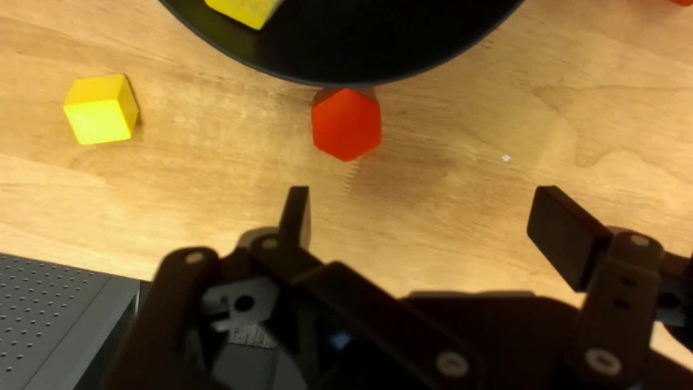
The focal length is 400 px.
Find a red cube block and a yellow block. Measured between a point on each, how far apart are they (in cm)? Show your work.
Red cube block: at (347, 125), depth ≈ 21.1 cm
Yellow block: at (101, 110), depth ≈ 21.7 cm
Difference across the image ≈ 13.4 cm
Depth difference = 21.7 - 21.1 = 0.6 cm
Straight-line distance = sqrt(difference across the image^2 + depth difference^2) = sqrt(13.4^2 + 0.6^2) = 13.4 cm
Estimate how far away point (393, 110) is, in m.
0.238
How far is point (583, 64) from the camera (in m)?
0.229
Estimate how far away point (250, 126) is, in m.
0.239
